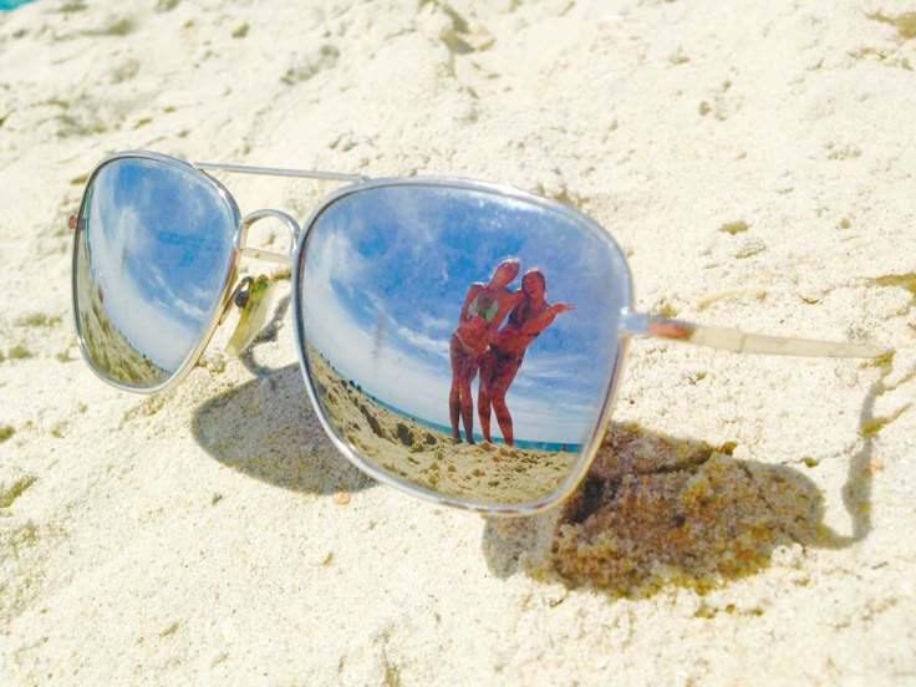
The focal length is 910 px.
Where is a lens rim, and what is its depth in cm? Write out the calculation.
Pixel: (615, 356)
Opposite edges: (359, 182), (570, 493)
Apparent span = √((570 − 359)² + (493 − 182)²) = 376 px
Actual span ≈ 6.4 cm
Distance = focal length × actual span ÷ apparent span = 910 × 6.4 ÷ 376 = 15.5 cm
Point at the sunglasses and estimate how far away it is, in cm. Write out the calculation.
Pixel: (388, 320)
Opposite edges: (77, 245), (886, 351)
Apparent span = √((886 − 77)² + (351 − 245)²) = 816 px
Actual span ≈ 15.4 cm
Distance = focal length × actual span ÷ apparent span = 910 × 15.4 ÷ 816 = 17.2 cm
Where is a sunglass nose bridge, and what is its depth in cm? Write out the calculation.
Pixel: (261, 252)
Opposite edges: (235, 235), (298, 238)
Apparent span = √((298 − 235)² + (238 − 235)²) = 63 px
Actual span ≈ 1.4 cm
Distance = focal length × actual span ÷ apparent span = 910 × 1.4 ÷ 63 = 20.2 cm
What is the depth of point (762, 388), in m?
0.171
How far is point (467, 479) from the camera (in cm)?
16.9
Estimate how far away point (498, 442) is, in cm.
16.7
